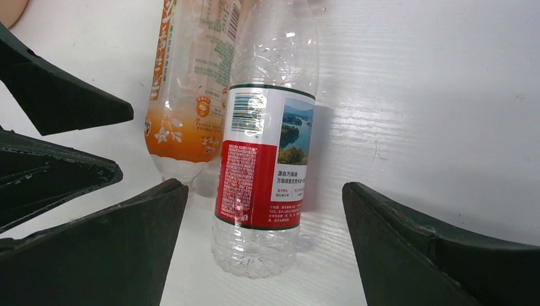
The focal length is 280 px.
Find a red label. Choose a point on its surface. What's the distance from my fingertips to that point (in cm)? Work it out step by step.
Where the fingertips would meet: at (263, 185), depth ≈ 14.9 cm
Red label: at (246, 210), depth ≈ 17.3 cm
Forward = object depth - fingertip depth = 17.3 - 14.9 = 2.4 cm
Right of the fingertips ≈ -1.1 cm
Down from the fingertips ≈ 1.8 cm
Straight-line distance = sqrt(forward^2 + right^2 + down^2) = sqrt(2.4^2 + (-1.1)^2 + 1.8^2) = 3.2 cm
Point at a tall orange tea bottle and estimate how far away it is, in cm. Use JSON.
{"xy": [199, 21], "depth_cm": 20.9}
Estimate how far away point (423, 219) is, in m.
0.091
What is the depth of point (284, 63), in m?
0.182
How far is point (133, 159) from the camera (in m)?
0.310
